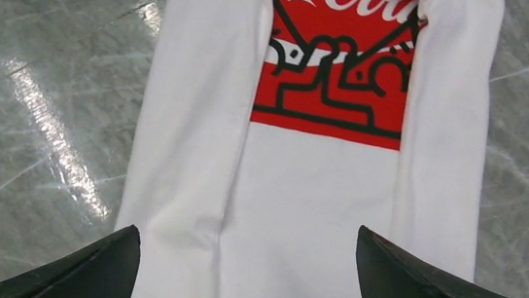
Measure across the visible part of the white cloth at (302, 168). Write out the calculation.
Physical size ~ 31.2 cm
Edges: (133, 149), (479, 188)
Apparent size = sqrt((479 - 133)**2 + (188 - 149)**2) = 348 px
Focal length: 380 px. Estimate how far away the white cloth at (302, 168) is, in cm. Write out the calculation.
Depth = focal length * physical size / apparent size = 380 * 31.2 / 348 = 34.1 cm
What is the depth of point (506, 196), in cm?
35.1
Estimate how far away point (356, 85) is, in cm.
34.8
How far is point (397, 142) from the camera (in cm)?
34.6
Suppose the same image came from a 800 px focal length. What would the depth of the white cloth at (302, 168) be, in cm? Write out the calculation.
Depth = focal length * physical size / apparent size = 800 * 31.2 / 348 = 71.7 cm
